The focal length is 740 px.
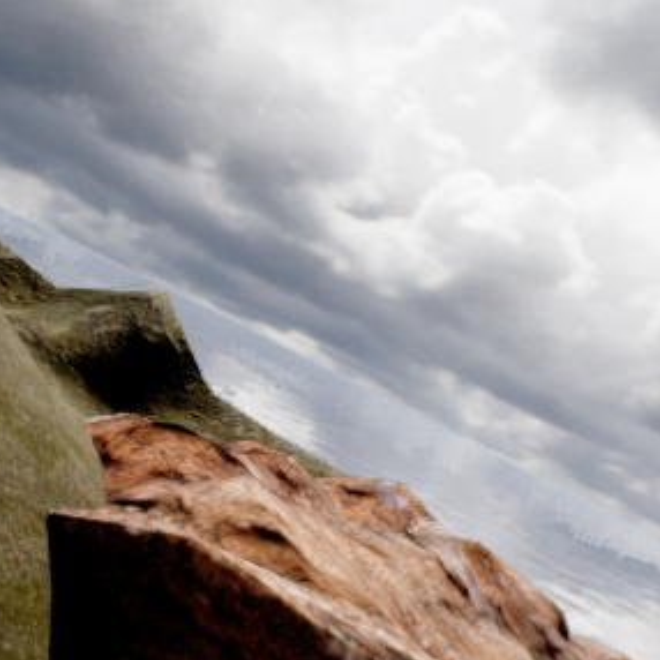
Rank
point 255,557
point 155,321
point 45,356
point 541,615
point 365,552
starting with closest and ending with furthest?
point 255,557 → point 365,552 → point 45,356 → point 541,615 → point 155,321

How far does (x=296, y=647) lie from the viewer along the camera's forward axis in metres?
11.6

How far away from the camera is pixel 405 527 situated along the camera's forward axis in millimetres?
23240

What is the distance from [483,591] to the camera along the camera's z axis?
25.6 meters

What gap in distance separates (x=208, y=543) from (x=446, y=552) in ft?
38.9

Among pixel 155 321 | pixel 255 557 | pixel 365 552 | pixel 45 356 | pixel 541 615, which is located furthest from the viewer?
pixel 155 321

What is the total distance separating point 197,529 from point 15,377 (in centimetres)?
464

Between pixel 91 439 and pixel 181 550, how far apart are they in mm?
6640

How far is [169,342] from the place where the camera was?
3298 cm

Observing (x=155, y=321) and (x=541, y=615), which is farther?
(x=155, y=321)

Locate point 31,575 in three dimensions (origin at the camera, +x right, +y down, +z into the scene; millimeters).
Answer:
(-4660, 3845, 10739)

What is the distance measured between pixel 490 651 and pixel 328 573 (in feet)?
27.3

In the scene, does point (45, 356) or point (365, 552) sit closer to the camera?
point (365, 552)

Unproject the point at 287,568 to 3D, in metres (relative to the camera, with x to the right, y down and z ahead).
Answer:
(-0.85, 4.49, 13.57)

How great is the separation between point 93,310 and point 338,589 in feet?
70.5

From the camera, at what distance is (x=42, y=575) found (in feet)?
36.1

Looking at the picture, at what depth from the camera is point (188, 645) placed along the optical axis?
36.8 ft

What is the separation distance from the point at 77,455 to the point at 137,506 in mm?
1953

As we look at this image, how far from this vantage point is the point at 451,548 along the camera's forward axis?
77.4 ft

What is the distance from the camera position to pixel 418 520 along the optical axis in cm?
2448

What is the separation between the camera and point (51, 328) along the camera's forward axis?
29.4 meters

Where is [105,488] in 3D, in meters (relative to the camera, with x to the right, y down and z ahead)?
(-4.83, 3.40, 15.04)

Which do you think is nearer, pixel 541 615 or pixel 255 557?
pixel 255 557
